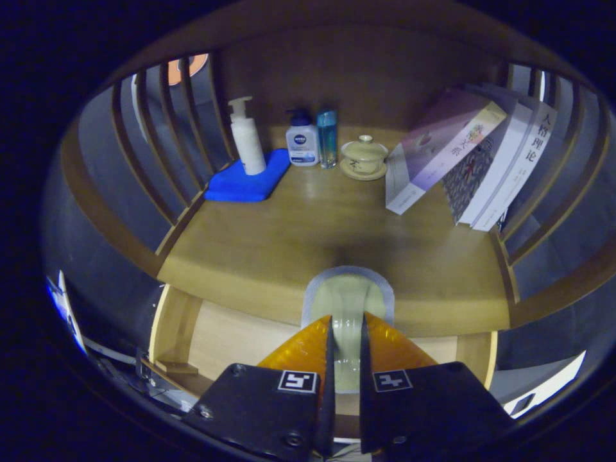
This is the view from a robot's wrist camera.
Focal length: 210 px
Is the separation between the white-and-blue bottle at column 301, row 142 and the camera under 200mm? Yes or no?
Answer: No.
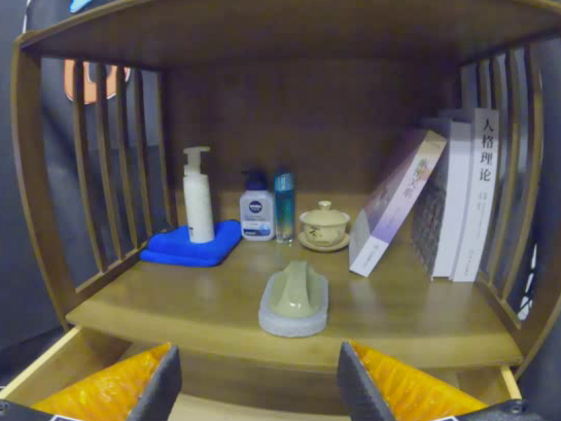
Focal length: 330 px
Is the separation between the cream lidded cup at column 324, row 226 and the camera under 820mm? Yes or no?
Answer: Yes.
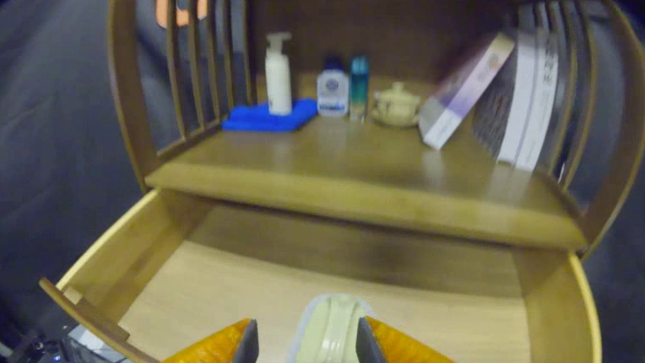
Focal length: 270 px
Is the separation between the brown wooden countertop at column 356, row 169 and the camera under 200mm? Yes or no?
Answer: No.
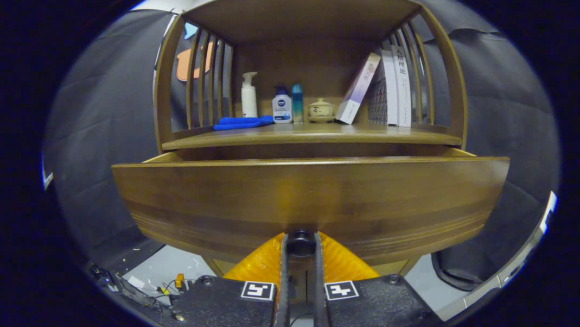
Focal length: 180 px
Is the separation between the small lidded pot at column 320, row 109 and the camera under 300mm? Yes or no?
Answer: No.
